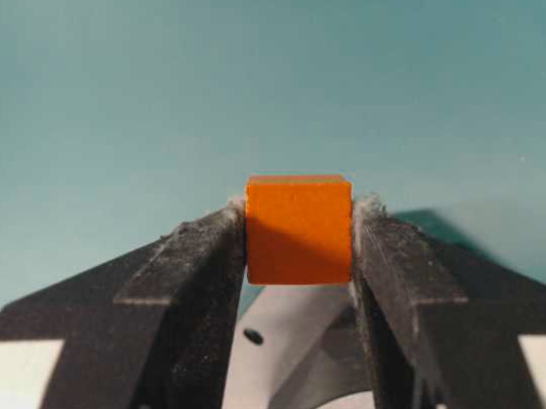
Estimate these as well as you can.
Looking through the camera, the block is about 14 cm away.
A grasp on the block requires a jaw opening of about 2 cm.
